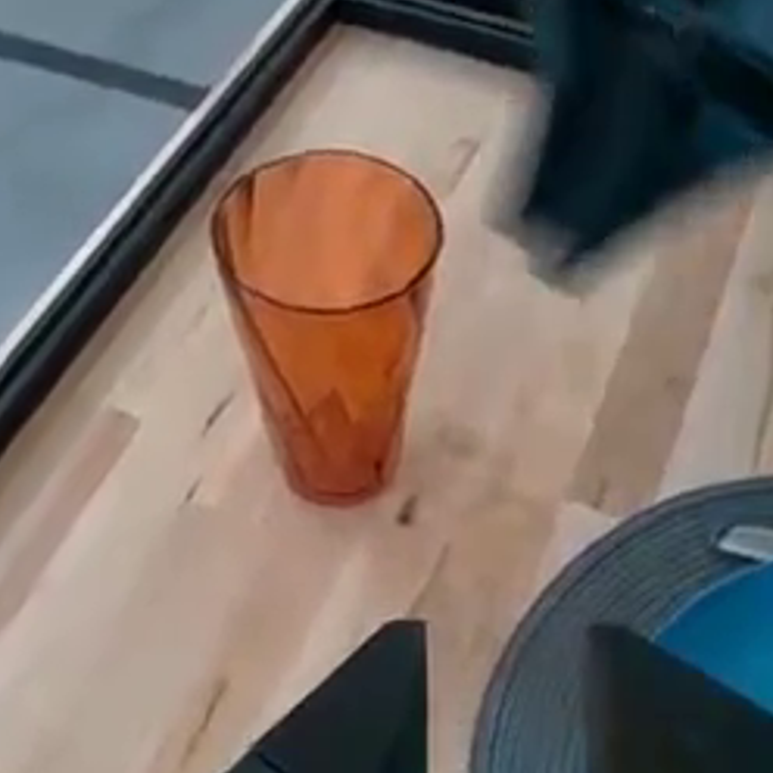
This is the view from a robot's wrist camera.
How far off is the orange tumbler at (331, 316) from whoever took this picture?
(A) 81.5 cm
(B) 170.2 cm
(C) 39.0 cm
C
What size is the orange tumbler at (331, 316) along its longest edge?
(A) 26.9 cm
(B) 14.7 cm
B
